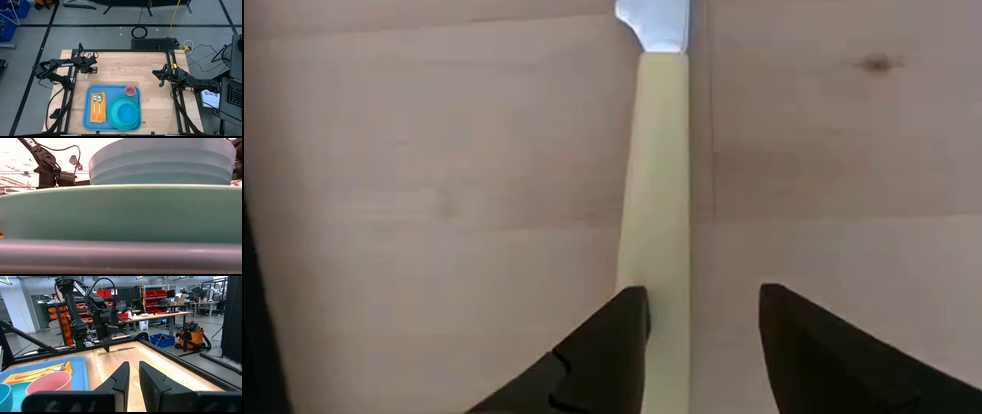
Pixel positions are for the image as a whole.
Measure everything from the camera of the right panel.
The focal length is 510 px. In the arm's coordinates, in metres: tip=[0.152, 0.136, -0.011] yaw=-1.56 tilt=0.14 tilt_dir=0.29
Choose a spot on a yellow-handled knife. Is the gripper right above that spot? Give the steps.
Yellow-handled knife: at (659, 160)
Going straight down, the gripper lands at: (696, 300)
Offset right in the picture ≈ -0.008 m
Offset up in the picture ≈ 0.031 m
Picture right, in the arm's axes = (cos(yaw), sin(yaw)) = (cos(-1.56), sin(-1.56)) = (0.011, -1.000)
Picture up, in the arm's axes = (-sin(yaw), cos(yaw)) = (1.000, 0.011)
Move = offset right × picture right + offset up × picture up = -0.008 × (0.011, -1.000) + 0.031 × (1.000, 0.011) = (0.031, 0.008) m
Target = tip + move = (0.152, 0.136) + (0.031, 0.008) = (0.183, 0.144) m
Length of the move = √(0.031² + 0.008²) = 0.032 m
Lined up (within 0.02 m)? 0.032 ≥ 0.02, so no
